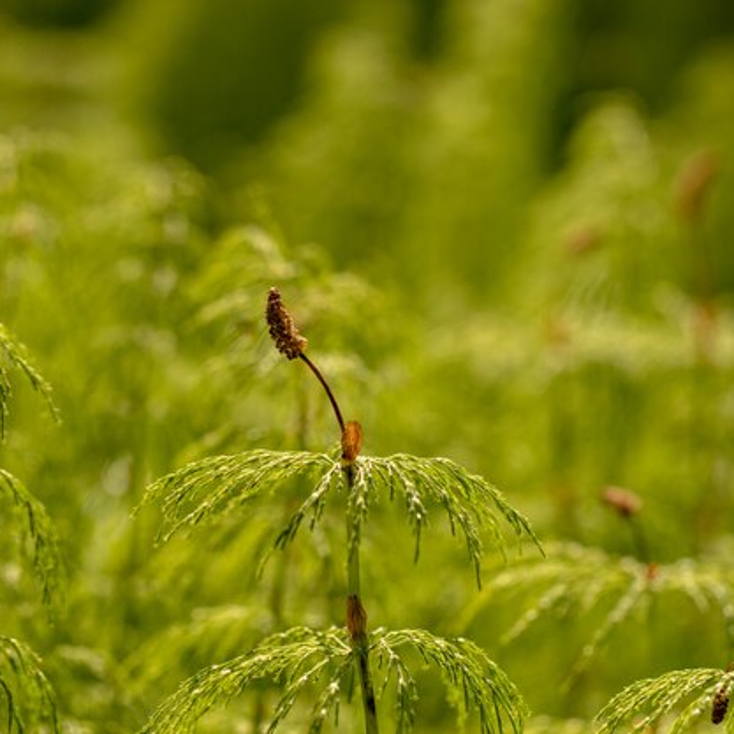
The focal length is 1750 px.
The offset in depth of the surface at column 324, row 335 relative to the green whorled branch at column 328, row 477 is 15.4 cm.
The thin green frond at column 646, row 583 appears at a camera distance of 55.3 cm.
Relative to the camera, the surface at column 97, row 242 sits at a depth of 73.4 cm.
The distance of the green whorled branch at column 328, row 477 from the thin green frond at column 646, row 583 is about 13.1 cm.
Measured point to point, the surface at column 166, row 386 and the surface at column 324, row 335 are 12.4 cm apart.
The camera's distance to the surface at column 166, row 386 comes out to 71.7 cm.
